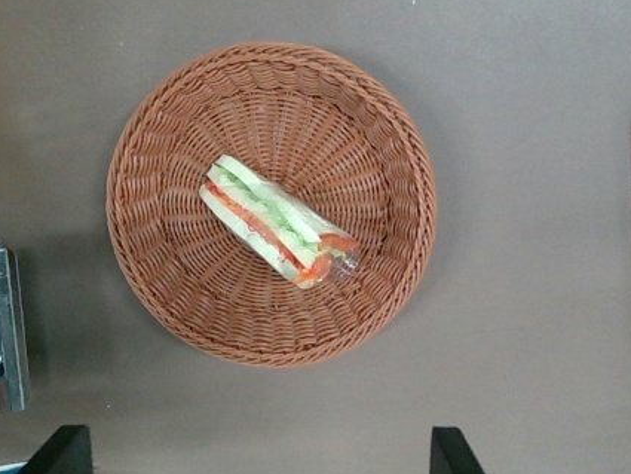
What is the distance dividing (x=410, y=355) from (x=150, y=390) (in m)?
0.281

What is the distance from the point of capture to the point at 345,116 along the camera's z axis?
527mm

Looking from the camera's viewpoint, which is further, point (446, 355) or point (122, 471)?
point (122, 471)

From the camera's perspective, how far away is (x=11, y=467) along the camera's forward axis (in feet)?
2.098

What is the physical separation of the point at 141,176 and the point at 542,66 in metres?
0.378

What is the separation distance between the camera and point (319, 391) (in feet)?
2.017

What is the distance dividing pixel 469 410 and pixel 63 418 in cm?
44.6

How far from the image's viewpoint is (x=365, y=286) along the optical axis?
0.557 m

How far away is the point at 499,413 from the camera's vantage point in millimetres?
619

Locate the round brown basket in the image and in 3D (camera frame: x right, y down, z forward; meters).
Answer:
[172, 183], at (-0.135, -0.050, 0.544)

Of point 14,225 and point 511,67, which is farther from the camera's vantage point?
point 14,225

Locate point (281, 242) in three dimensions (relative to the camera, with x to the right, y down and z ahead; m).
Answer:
(-0.027, 0.005, 0.462)

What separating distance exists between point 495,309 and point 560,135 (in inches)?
7.13

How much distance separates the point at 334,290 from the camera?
56.9 cm

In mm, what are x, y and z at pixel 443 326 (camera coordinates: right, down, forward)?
(132, 92, 594)

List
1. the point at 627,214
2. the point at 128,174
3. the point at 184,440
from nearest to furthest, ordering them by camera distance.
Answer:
the point at 128,174 → the point at 627,214 → the point at 184,440

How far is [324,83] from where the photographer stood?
49.7 centimetres

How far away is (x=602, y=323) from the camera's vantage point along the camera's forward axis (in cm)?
59.1
